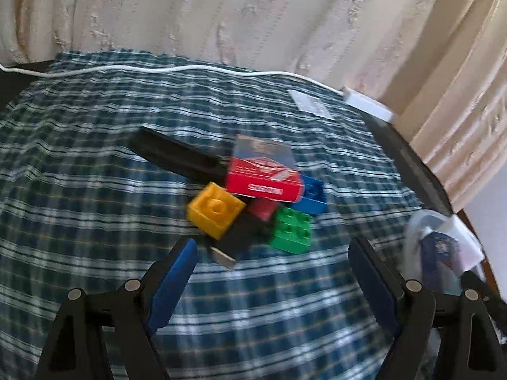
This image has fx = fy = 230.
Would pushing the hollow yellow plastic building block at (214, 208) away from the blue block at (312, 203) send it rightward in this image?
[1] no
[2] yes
[1] no
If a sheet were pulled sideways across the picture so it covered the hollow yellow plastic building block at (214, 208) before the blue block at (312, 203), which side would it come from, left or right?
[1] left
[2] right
[1] left
